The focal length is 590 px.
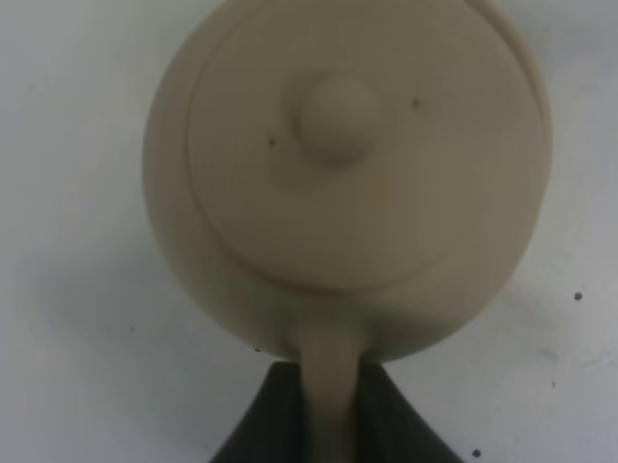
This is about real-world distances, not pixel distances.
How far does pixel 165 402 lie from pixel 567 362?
137mm

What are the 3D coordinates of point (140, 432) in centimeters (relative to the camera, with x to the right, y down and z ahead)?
(-6.0, 7.4, 21.5)

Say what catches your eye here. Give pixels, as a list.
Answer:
- handle (330, 379)
- knobbed lid (336, 117)

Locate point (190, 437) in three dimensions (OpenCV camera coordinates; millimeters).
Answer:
(-41, 74, 210)

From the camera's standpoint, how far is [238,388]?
0.204 m

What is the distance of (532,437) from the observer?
0.194m

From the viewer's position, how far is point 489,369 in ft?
0.640

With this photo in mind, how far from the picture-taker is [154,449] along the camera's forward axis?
0.214 m

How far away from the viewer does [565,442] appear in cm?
19.3

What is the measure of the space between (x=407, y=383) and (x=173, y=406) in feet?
0.273

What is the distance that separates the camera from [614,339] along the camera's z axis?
18.6cm

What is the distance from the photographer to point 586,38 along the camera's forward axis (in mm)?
177

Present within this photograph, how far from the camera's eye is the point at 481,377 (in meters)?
0.196

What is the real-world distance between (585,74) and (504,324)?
81 millimetres
